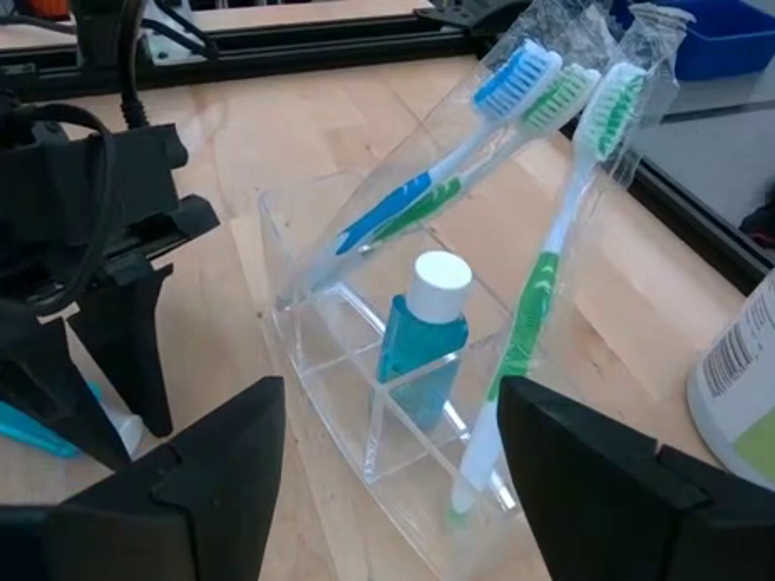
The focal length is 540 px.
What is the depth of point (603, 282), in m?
0.346
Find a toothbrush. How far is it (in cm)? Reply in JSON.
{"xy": [610, 111], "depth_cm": 16.7}
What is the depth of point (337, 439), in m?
0.263
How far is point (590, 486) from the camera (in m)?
0.074
